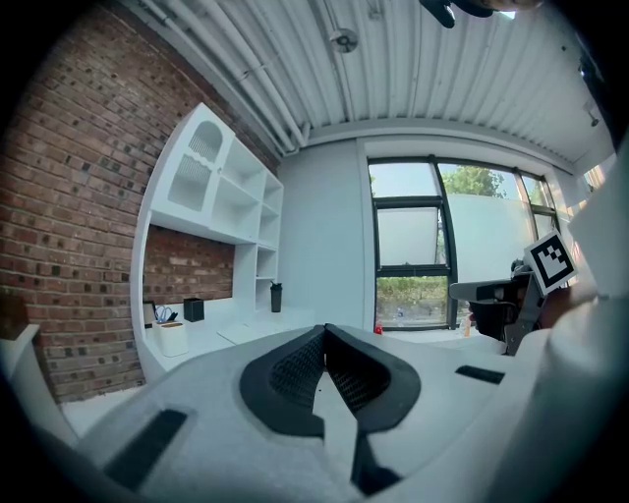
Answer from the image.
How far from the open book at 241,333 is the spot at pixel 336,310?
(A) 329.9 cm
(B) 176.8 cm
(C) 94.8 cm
C
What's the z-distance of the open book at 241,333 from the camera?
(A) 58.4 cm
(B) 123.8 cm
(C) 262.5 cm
A
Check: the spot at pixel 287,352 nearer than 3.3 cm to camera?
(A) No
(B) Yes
A
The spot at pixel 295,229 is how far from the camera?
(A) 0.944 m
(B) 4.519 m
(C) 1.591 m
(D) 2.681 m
C
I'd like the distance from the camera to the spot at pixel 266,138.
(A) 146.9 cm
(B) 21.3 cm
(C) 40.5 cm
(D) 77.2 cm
A
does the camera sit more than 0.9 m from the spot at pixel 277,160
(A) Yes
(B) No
A
